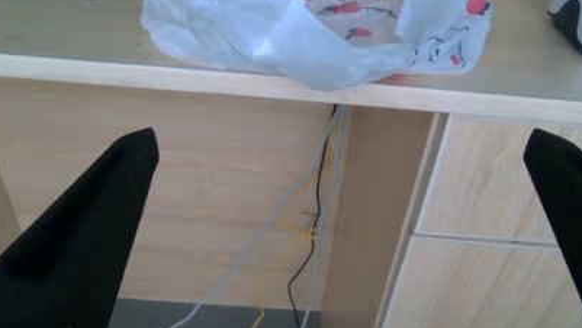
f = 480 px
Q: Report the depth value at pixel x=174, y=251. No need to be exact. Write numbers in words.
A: One hundred eighteen centimetres.
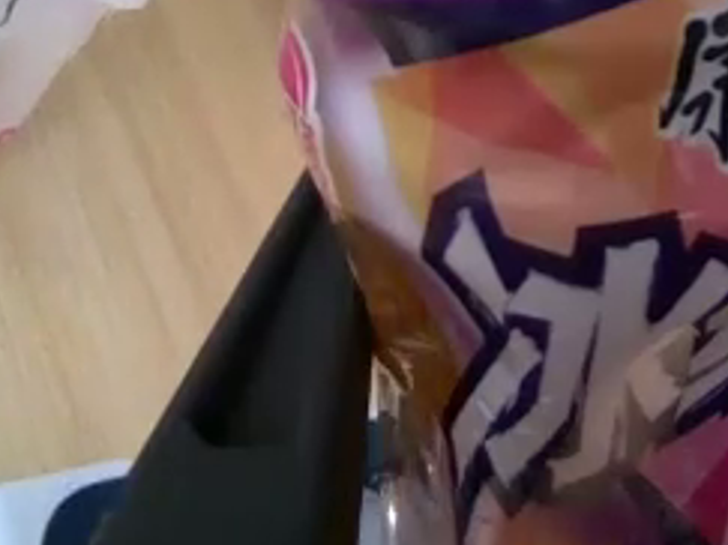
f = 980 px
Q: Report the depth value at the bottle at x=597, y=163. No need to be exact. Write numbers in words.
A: Seven centimetres.
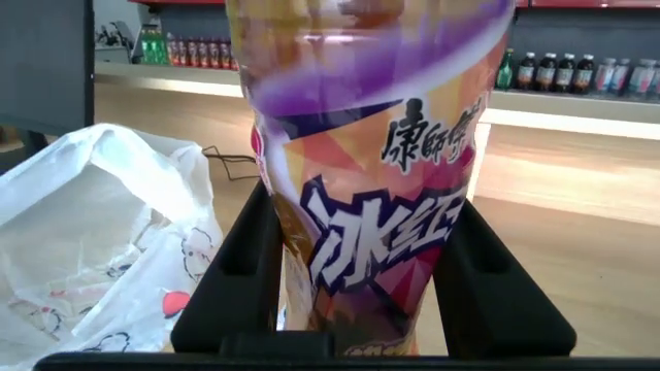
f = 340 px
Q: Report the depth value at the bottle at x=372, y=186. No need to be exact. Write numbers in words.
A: Seven centimetres.
